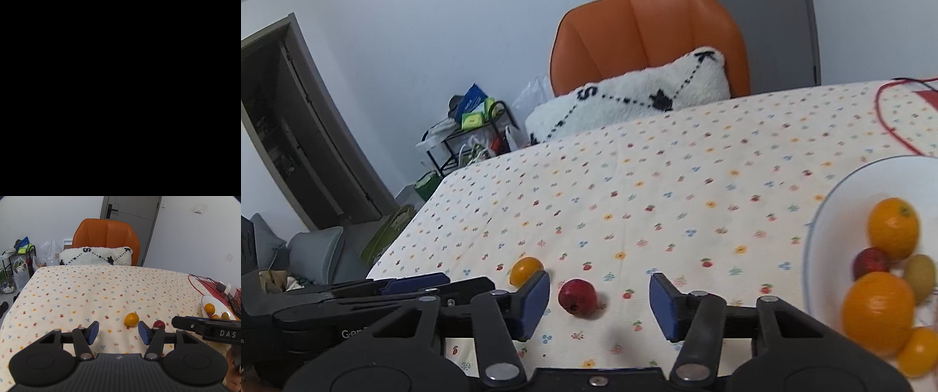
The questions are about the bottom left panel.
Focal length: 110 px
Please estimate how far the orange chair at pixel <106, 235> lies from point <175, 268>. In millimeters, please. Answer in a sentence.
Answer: The 3D distance between the orange chair at pixel <106, 235> and point <175, 268> comes to 938 mm.
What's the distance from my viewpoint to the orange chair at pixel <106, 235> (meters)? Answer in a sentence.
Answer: The camera sees the orange chair at pixel <106, 235> at a depth of 0.710 m.
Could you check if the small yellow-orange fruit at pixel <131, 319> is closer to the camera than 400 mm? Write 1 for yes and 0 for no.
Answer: 1
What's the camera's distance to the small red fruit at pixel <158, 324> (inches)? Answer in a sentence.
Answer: Measured from the camera, the small red fruit at pixel <158, 324> is 7.5 in away.
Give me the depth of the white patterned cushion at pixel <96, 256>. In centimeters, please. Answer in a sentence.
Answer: The white patterned cushion at pixel <96, 256> lies at roughly 61.4 cm from the camera.
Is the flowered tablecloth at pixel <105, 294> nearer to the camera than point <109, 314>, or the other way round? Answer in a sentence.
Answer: Comparing point <109, 314> with the flowered tablecloth at pixel <105, 294>, the nearer to the camera is point <109, 314>.
